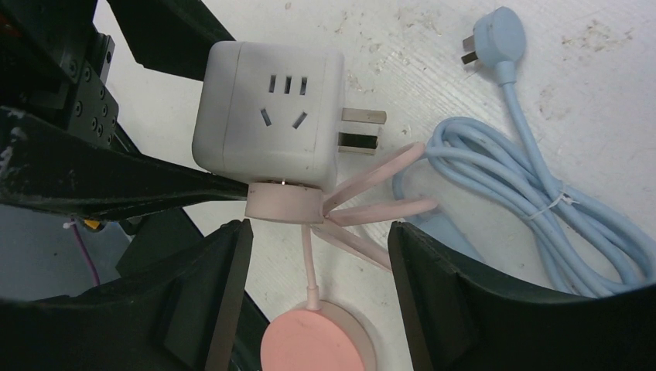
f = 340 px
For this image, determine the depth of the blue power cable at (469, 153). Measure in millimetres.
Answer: 218 millimetres
